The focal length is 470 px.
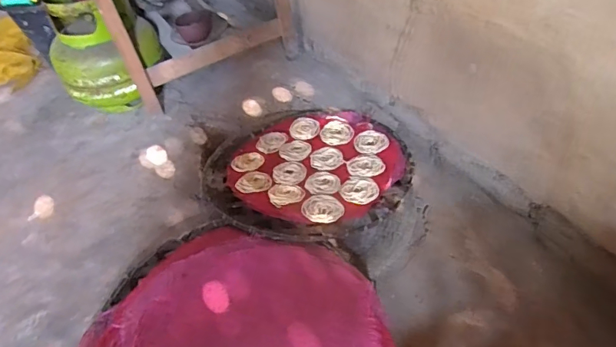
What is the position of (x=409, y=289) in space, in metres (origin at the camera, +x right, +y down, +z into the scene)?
(0.162, 0.186, 0.750)

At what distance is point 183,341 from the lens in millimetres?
655

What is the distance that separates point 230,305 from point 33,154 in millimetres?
769

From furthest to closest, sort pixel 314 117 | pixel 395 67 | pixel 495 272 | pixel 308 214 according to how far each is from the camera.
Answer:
pixel 314 117
pixel 395 67
pixel 308 214
pixel 495 272

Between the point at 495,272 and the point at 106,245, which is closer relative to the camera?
the point at 495,272

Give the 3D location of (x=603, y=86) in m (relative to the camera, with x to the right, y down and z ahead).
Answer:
(0.371, -0.110, 0.587)

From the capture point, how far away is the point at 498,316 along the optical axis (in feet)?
2.294

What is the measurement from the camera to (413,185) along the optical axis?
0.901m

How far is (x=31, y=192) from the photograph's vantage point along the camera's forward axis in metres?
1.043

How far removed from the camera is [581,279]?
706 millimetres

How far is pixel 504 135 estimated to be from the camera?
769 millimetres

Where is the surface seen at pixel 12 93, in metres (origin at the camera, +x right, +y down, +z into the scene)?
(-0.854, -0.232, 1.350)

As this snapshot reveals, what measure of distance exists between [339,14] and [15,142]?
886 millimetres

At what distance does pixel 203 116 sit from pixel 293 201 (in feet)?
1.481

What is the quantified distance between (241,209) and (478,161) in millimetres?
440

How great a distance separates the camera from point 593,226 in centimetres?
69.0

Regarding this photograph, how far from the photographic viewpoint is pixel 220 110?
3.933ft

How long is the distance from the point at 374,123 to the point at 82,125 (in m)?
0.748

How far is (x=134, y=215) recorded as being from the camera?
0.936 metres

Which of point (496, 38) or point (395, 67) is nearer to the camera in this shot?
point (496, 38)

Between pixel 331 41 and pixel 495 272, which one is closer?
pixel 495 272

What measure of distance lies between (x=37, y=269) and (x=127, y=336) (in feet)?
1.064

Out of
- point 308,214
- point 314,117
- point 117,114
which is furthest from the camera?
point 117,114
